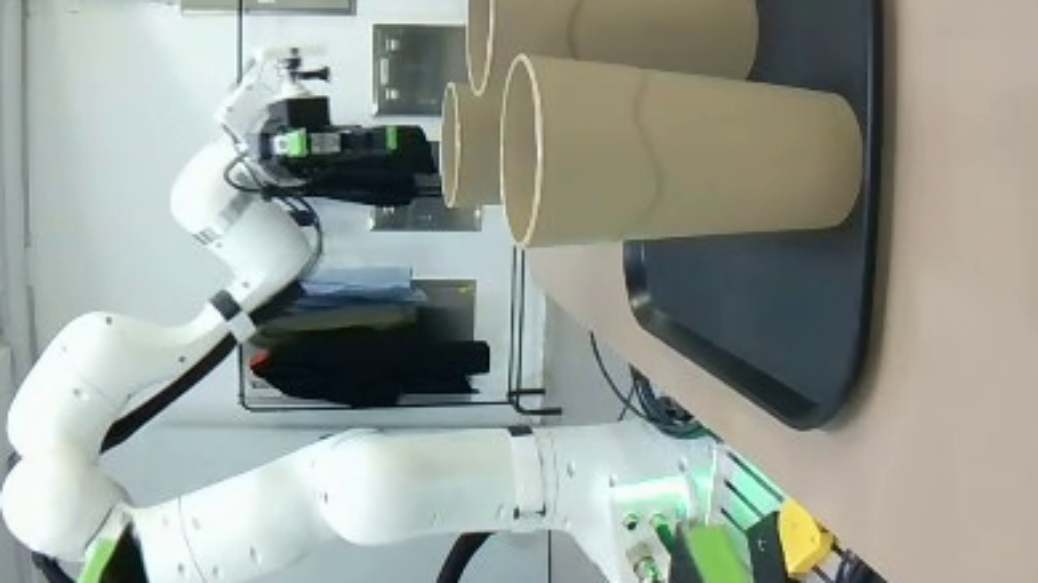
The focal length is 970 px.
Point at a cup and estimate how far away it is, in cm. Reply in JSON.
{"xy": [533, 1], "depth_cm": 48.6}
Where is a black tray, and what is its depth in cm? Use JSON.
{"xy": [770, 312], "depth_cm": 50.2}
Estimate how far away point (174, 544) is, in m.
0.932
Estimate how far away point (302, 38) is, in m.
4.176
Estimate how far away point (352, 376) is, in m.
3.998
